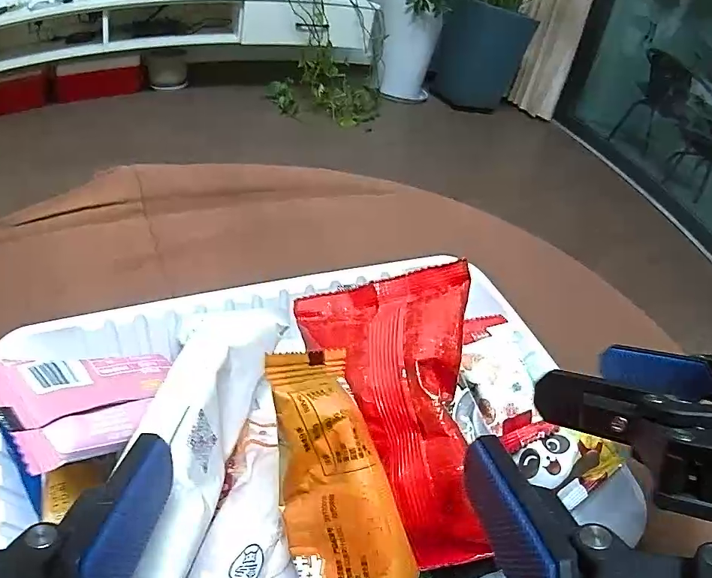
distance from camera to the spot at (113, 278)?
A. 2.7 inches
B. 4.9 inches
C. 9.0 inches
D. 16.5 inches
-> C. 9.0 inches
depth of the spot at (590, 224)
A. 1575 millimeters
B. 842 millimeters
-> A. 1575 millimeters
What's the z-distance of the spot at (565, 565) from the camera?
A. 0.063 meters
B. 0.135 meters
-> A. 0.063 meters
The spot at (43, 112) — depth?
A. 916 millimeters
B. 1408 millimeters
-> B. 1408 millimeters
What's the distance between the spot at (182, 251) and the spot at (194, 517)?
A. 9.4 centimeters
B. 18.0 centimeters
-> B. 18.0 centimeters
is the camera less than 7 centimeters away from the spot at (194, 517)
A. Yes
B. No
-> B. No
